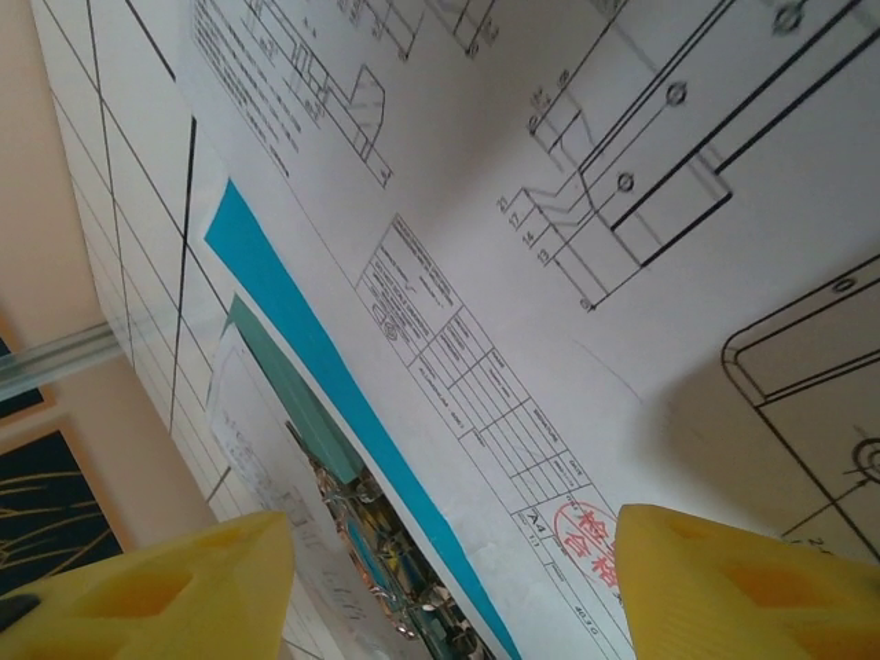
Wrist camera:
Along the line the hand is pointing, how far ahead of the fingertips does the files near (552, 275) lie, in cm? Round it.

3 centimetres

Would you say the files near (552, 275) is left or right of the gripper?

right

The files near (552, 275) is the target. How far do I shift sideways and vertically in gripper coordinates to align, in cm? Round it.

right by 2 centimetres and up by 4 centimetres

